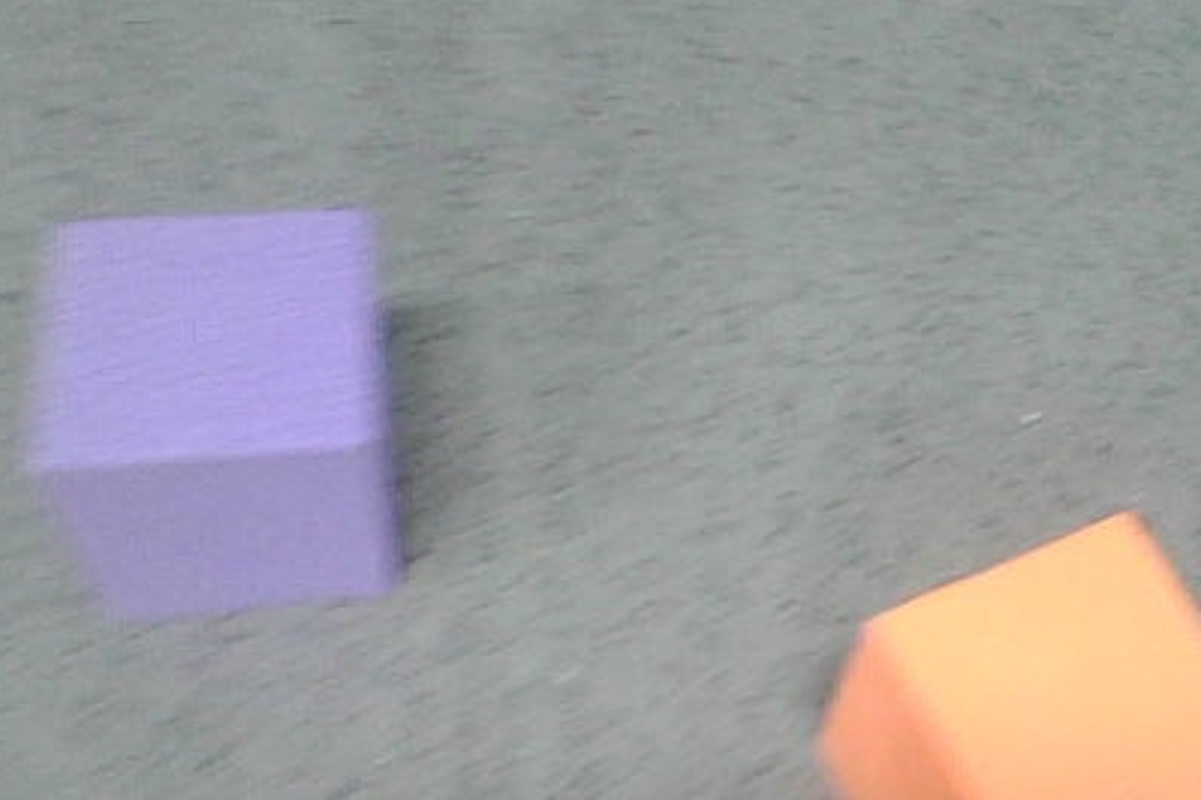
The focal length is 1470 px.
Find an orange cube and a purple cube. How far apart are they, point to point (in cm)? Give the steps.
Orange cube: at (1055, 735), depth ≈ 26.4 cm
Purple cube: at (215, 404), depth ≈ 27.7 cm
Gap across the image ≈ 16.6 cm
Depth gap = 27.7 - 26.4 = 1.3 cm
Straight-line distance = sqrt(gap across the image^2 + depth gap^2) = sqrt(16.6^2 + 1.3^2) = 16.7 cm
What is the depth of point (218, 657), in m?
0.32
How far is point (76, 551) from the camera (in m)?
0.32
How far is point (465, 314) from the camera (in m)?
0.37
